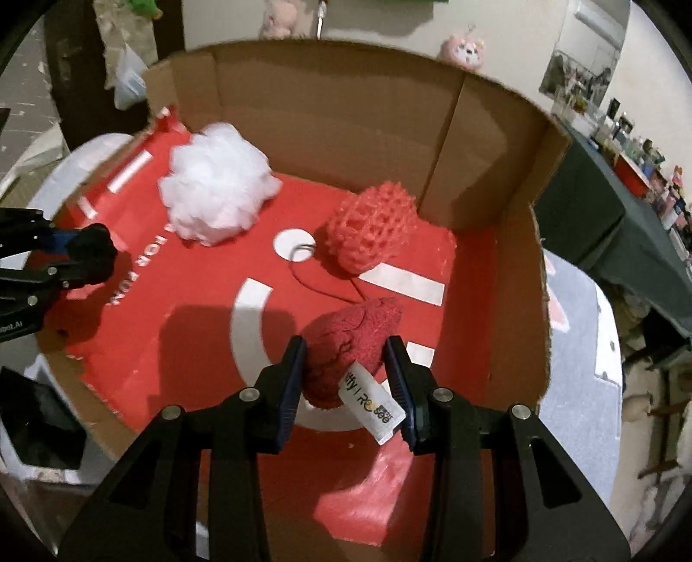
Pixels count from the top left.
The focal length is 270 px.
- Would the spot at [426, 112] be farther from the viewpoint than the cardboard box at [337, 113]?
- no
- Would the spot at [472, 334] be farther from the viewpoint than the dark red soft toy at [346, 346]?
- yes
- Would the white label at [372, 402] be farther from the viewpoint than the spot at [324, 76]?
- no
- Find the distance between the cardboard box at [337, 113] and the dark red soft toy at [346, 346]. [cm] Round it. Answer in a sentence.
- A string stretched from the cardboard box at [337, 113] to the dark red soft toy at [346, 346] would measure 17 centimetres.
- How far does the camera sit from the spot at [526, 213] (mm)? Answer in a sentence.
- The spot at [526, 213] is at a depth of 149 millimetres.
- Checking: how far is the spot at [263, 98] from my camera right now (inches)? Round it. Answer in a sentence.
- The z-distance from the camera to the spot at [263, 98] is 7 inches.
